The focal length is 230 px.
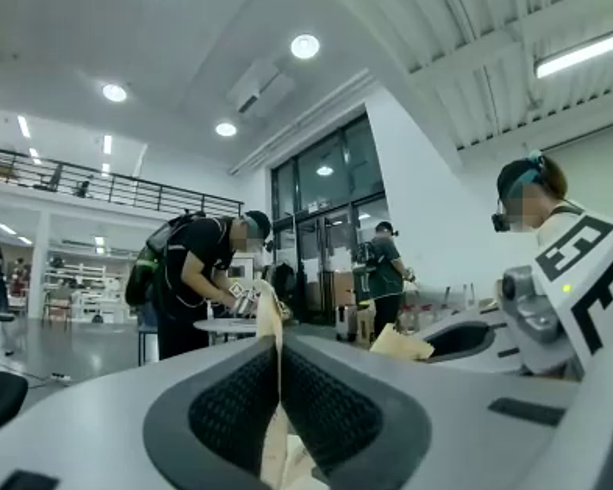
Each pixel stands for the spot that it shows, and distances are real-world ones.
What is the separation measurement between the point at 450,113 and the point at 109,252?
7177mm

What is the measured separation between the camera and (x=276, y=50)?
377.2 cm

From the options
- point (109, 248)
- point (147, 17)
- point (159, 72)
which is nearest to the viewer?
point (147, 17)

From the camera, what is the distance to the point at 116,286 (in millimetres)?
4634

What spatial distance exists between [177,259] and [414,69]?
2569 mm

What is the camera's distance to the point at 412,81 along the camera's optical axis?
182.9cm

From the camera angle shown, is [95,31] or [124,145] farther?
[124,145]

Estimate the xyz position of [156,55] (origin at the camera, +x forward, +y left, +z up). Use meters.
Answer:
(3.254, 2.939, 3.839)

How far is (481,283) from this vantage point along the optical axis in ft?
10.312

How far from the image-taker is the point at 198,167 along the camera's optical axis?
6287 mm

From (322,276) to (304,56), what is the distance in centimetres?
468.4

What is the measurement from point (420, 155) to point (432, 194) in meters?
0.754

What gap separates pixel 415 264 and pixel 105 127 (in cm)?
762.8

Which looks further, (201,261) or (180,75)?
(180,75)

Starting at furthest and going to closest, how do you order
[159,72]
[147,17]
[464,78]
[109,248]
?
[109,248]
[159,72]
[147,17]
[464,78]

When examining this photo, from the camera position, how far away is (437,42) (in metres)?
1.493

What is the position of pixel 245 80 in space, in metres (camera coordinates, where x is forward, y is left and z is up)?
(4.186, 1.222, 3.523)

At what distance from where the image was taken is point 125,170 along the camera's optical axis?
16.466 feet

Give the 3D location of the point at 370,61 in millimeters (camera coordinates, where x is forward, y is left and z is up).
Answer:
(1492, -537, 1386)

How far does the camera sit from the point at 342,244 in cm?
526.2

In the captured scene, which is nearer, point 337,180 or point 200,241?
point 200,241

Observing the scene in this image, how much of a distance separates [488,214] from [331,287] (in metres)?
3.353

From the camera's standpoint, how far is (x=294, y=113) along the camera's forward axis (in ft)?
17.511
